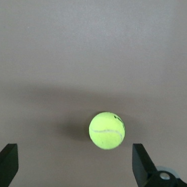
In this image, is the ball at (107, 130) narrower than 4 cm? no
